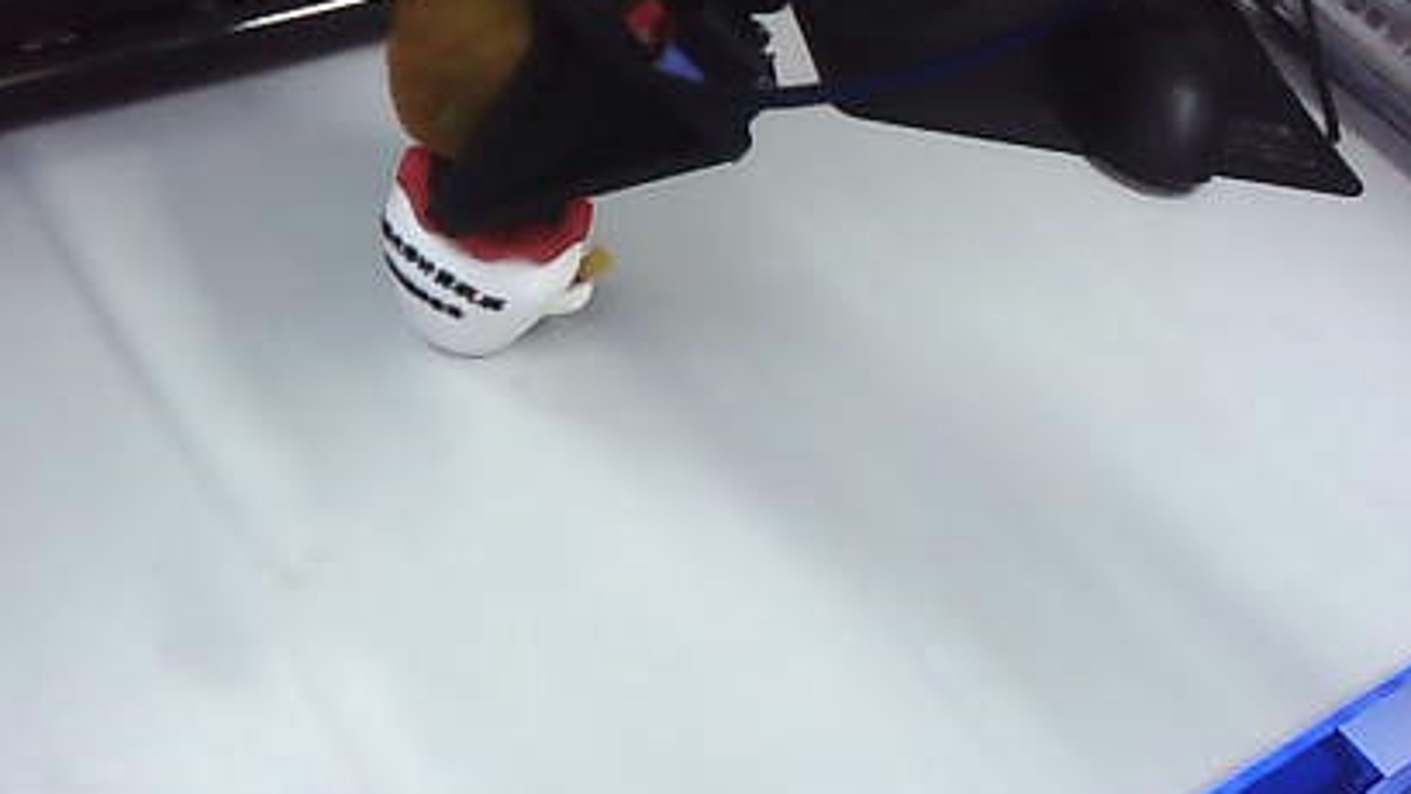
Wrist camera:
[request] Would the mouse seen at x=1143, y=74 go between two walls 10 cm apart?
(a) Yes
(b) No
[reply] a
